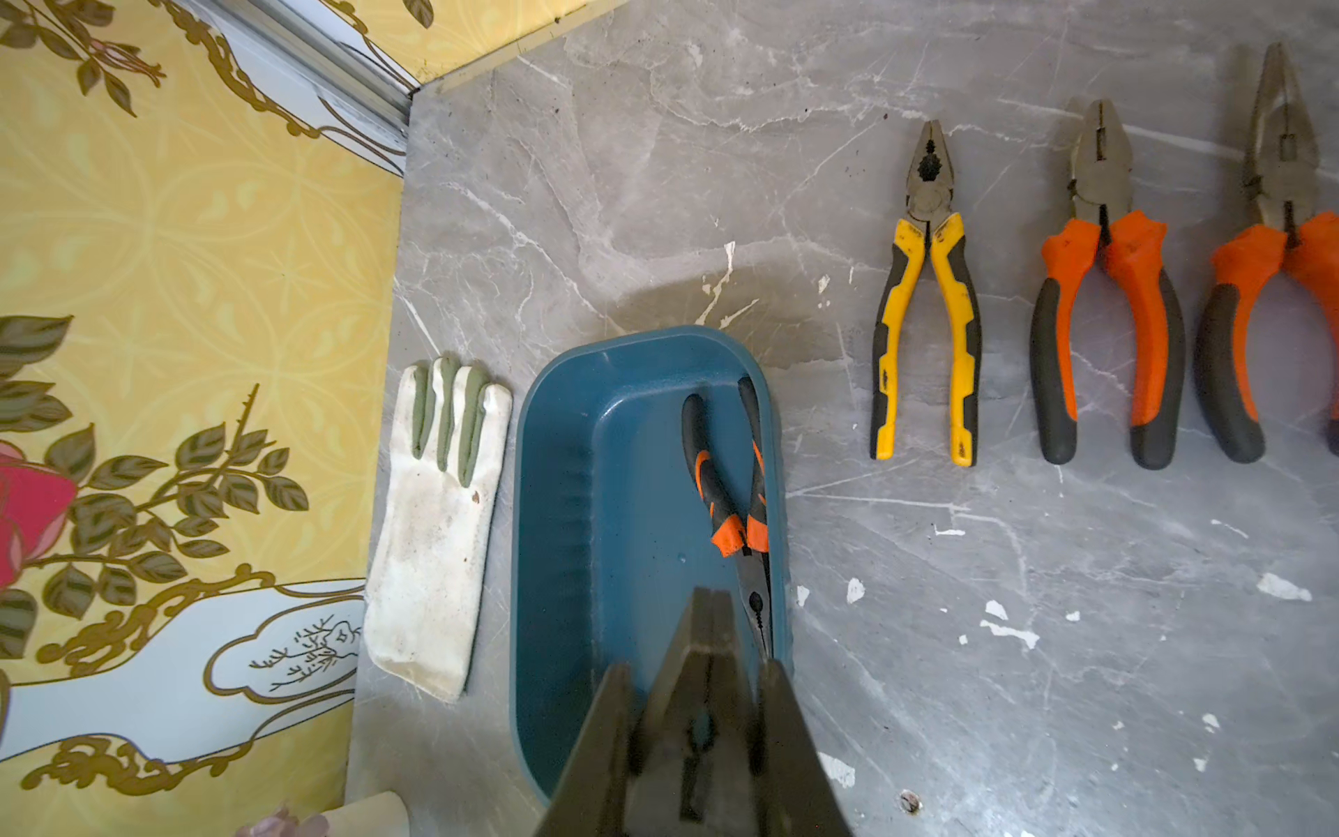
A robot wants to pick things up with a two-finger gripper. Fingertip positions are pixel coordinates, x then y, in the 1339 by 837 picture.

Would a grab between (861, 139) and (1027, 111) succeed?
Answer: No

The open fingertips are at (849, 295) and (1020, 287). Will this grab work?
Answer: Yes

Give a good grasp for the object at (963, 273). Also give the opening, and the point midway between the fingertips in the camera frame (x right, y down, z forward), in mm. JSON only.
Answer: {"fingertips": [[863, 297], [1001, 289]], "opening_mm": 68, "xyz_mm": [134, -65, 259]}

